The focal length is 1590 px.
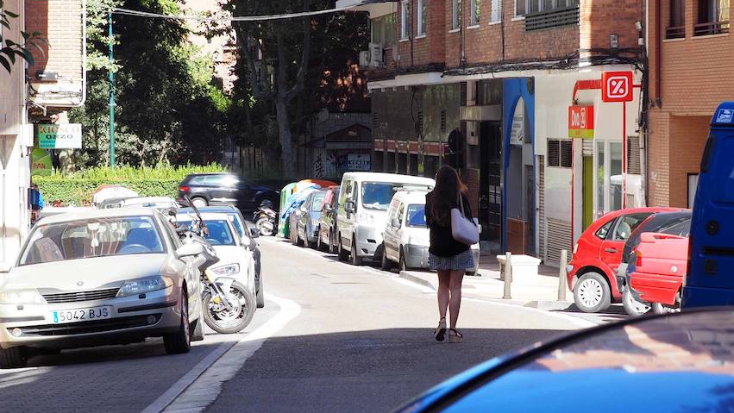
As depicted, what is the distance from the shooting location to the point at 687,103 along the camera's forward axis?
3089 centimetres

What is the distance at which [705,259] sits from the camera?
13.4 meters

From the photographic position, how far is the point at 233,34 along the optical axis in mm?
70376

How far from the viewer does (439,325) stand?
16016 millimetres

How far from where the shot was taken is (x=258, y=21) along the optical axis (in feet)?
226

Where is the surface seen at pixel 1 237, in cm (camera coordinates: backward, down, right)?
(-3305, 65, -763)

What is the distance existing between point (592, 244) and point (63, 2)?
2122 centimetres

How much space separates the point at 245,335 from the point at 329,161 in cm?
5982

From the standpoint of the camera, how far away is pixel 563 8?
114 ft

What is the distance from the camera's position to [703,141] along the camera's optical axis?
31310 mm

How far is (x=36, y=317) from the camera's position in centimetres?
1574

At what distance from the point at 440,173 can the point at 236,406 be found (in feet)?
14.1

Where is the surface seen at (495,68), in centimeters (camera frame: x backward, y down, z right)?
(-4009, -347, 323)

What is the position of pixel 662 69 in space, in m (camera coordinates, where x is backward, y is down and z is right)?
(-32.27, -2.77, 5.98)

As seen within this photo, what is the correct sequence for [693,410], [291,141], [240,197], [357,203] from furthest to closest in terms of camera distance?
[291,141], [240,197], [357,203], [693,410]

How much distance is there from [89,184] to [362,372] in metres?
52.4

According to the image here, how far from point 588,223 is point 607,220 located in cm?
1245

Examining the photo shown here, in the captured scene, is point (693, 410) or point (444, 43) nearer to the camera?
point (693, 410)

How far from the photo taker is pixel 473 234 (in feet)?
49.3

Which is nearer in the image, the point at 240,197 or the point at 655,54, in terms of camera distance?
the point at 655,54

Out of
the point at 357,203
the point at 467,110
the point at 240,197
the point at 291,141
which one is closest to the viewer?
the point at 357,203

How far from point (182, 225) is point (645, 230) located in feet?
22.5

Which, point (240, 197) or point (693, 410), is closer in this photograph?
point (693, 410)
